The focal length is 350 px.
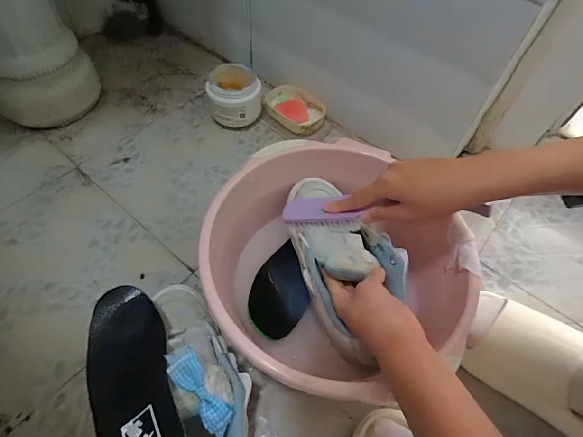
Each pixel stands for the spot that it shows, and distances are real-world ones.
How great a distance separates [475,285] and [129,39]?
35.16 inches

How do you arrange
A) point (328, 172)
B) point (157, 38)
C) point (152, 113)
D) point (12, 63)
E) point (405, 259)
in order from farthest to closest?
point (157, 38)
point (152, 113)
point (12, 63)
point (328, 172)
point (405, 259)

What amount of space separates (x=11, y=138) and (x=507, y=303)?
850mm

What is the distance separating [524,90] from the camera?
0.549m

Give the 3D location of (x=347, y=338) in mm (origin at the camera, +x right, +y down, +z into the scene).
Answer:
(60, 126, 373)

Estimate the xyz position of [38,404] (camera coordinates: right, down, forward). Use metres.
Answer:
(-0.291, 0.214, 0.407)

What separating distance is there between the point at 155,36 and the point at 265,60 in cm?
30.9

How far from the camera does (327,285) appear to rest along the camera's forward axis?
393 mm

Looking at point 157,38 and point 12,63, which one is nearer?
point 12,63

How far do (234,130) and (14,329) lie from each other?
0.455 m

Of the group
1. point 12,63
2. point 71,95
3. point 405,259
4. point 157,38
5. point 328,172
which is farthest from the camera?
point 157,38

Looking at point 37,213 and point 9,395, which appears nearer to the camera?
point 9,395

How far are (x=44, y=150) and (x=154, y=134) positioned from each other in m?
0.193

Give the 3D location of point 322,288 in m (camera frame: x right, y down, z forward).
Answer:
(0.034, 0.077, 0.388)

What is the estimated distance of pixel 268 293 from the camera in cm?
45.6

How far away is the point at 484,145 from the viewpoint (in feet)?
2.136

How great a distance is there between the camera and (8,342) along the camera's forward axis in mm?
437

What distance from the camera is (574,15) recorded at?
1.529ft

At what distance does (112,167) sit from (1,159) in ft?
0.625

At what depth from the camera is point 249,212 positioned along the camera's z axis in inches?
19.33

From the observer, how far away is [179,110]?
0.716 metres

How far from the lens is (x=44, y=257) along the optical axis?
505 mm

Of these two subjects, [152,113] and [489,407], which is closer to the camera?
[489,407]
